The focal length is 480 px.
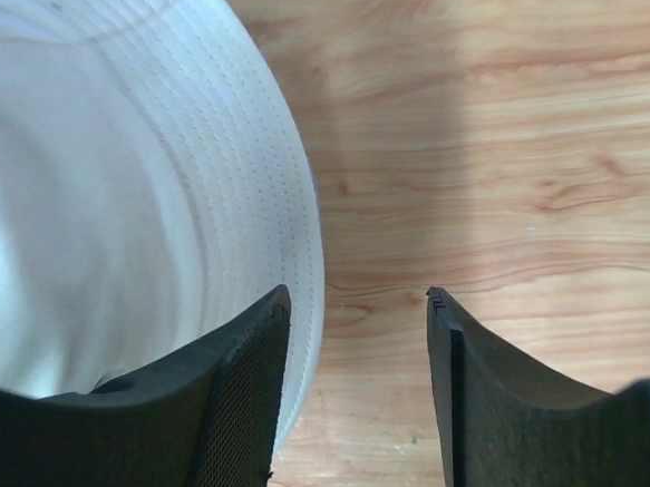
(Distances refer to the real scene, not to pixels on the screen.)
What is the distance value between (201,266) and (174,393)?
9.7 cm

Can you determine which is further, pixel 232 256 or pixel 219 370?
pixel 232 256

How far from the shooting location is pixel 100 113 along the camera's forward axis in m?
0.145

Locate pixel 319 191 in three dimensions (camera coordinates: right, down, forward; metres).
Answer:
(-0.003, -0.034, 0.315)

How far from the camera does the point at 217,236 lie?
17.2cm

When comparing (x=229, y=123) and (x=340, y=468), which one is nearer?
(x=229, y=123)

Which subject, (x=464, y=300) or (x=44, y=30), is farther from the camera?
(x=464, y=300)

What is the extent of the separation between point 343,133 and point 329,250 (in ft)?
0.251

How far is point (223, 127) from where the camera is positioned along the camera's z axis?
0.177 meters

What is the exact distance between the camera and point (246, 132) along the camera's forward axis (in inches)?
7.12

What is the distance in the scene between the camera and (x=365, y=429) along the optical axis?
0.307 m

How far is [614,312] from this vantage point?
0.260 metres

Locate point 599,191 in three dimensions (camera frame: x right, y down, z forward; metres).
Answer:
(0.160, -0.031, 0.263)

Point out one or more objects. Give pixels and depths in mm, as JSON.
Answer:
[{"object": "beige brim", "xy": [246, 195], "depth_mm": 180}]

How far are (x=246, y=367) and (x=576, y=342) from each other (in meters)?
0.237

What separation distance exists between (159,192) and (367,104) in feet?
0.603

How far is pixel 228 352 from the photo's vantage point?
95mm

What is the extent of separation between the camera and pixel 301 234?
19.3 centimetres
